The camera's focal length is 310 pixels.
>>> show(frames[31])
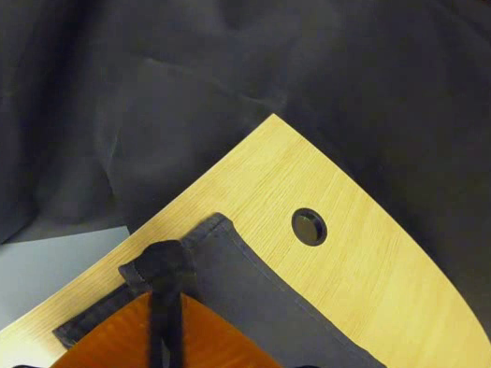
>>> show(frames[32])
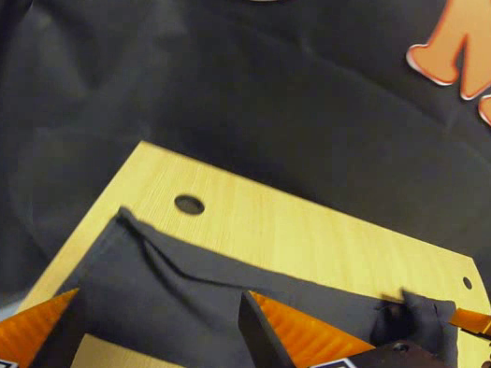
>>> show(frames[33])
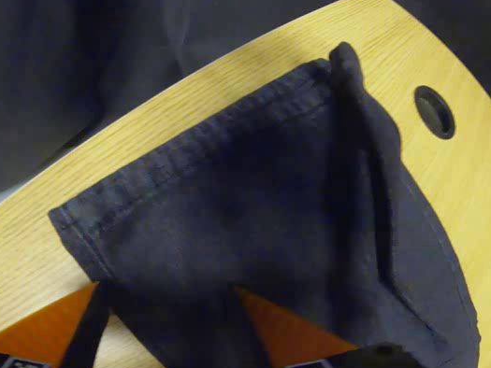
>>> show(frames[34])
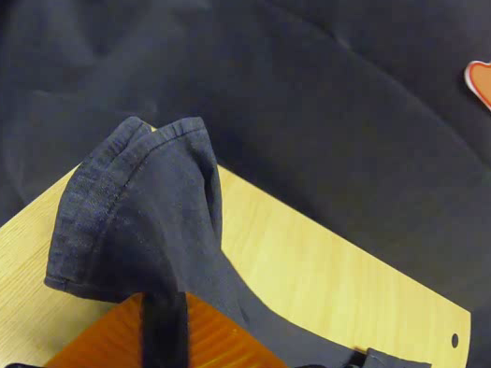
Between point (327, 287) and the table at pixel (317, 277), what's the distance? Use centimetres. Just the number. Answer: 2.9
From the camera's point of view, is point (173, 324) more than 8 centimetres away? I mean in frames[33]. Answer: yep
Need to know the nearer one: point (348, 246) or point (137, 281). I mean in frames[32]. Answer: point (137, 281)
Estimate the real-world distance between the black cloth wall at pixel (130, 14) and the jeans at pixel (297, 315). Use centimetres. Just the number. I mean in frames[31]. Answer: 53.1
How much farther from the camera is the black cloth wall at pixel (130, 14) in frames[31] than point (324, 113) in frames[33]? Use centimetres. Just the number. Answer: 19.5
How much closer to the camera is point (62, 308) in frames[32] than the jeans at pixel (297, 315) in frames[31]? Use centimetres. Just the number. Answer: 19.5
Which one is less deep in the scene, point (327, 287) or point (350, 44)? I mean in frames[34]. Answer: point (350, 44)
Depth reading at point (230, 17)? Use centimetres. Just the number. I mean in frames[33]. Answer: 41.2
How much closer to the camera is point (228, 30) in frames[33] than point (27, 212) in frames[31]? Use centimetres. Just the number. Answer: 21.4
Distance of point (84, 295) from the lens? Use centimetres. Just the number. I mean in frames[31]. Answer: 22.0
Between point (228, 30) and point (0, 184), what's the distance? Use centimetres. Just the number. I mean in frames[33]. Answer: 74.5
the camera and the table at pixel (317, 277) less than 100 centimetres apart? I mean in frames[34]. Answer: yep
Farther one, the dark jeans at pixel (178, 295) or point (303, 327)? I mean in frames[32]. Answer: dark jeans at pixel (178, 295)
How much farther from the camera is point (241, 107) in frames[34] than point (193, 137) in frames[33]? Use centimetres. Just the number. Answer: 30.4
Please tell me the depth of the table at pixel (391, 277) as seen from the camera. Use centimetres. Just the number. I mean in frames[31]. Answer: 39.8
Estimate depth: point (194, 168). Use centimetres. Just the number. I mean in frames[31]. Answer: 62.1
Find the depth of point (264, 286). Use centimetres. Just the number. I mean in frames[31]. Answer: 30.1
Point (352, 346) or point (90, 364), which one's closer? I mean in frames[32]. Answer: point (352, 346)
